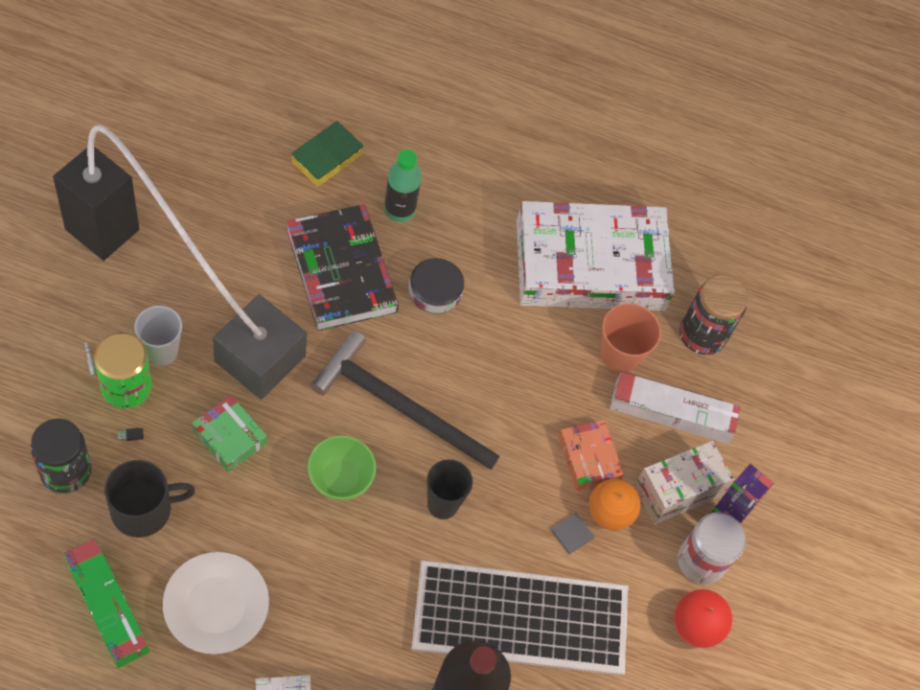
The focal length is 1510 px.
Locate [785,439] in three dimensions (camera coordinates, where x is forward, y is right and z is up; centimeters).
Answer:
(233.2, 50.1, -14.5)

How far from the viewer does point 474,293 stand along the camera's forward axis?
2384 mm

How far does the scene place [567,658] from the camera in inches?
83.47

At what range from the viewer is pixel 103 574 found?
2075 mm

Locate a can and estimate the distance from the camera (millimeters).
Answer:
(711, 548), 2119 millimeters

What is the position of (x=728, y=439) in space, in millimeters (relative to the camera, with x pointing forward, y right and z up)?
(2304, 409, -144)

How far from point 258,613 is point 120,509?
0.828 feet

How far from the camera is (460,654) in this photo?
1.857 meters

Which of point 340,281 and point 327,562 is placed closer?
point 327,562

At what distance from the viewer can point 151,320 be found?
7.348ft

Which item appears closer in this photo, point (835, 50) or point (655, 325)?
point (655, 325)

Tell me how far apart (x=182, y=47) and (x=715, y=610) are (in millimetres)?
1265

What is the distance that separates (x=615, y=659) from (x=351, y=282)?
696 mm

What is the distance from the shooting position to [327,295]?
232.3 cm

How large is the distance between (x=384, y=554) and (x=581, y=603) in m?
0.289

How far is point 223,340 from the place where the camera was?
2.205 meters

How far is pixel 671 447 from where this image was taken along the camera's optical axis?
2.304 metres

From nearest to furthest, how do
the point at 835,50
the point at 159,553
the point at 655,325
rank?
the point at 159,553, the point at 655,325, the point at 835,50

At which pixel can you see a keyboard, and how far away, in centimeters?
(522, 616), 214.0 centimeters
